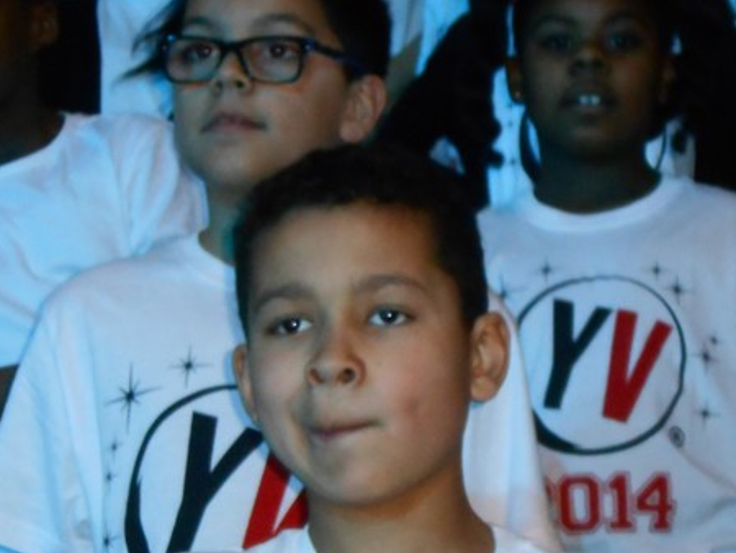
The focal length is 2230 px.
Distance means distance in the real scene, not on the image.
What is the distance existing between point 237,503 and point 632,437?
772 mm

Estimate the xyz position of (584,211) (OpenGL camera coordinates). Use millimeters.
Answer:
(343, 103, -3551)

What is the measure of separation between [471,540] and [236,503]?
51cm

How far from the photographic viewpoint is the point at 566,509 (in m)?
3.34

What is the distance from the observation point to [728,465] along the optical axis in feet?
11.0

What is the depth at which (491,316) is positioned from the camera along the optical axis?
8.32ft

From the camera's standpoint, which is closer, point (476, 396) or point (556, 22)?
point (476, 396)

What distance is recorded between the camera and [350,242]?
2.43 m

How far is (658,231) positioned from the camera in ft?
11.4

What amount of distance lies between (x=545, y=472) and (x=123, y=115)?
936 millimetres

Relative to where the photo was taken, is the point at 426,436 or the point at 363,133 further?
the point at 363,133

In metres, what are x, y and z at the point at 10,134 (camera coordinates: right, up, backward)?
(-0.58, 0.23, -3.63)

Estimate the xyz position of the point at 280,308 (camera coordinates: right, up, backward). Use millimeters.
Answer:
(-95, -35, -2417)

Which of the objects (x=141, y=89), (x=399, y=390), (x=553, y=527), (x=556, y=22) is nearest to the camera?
(x=399, y=390)

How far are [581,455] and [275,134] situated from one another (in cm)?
70

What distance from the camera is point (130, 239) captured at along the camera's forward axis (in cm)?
357

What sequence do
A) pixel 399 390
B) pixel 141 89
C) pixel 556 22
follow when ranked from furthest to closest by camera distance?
pixel 141 89
pixel 556 22
pixel 399 390

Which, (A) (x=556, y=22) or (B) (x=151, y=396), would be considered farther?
(A) (x=556, y=22)

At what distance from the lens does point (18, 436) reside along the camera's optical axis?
9.65 feet

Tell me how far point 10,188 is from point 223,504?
963 millimetres

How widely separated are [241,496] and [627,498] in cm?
75

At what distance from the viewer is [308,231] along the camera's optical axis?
8.03ft

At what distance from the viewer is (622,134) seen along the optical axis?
3.59 metres
